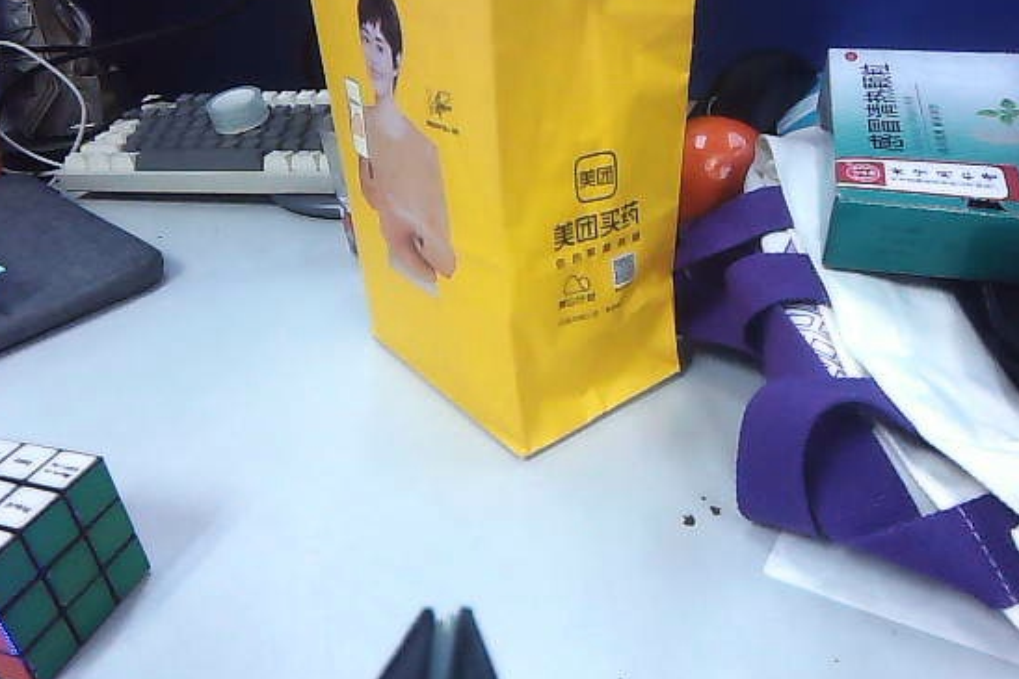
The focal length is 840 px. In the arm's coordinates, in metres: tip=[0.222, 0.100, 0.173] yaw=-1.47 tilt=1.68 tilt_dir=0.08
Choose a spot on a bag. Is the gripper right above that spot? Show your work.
Bag: at (504, 133)
Where the gripper would land: below the picture
Gap right in the picture ≈ -0.002 m
Gap up in the picture ≈ 0.230 m
Picture right, in the arm's axes = (cos(yaw), sin(yaw)) = (cos(-1.47), sin(-1.47)) = (0.101, -0.995)
Picture up, in the arm's axes = (-sin(yaw), cos(yaw)) = (0.995, 0.101)
Move = gap right * picture right + gap up * picture up = -0.002 * (0.101, -0.995) + 0.230 * (0.995, 0.101) = (0.229, 0.025) m
New position = tip + move = (0.222, 0.100) + (0.229, 0.025) = (0.451, 0.125) m
Distance to move = sqrt(0.229^2 + 0.025^2) = 0.230 m
Lined up (within 0.02 m)? 0.230 >= 0.02, so no
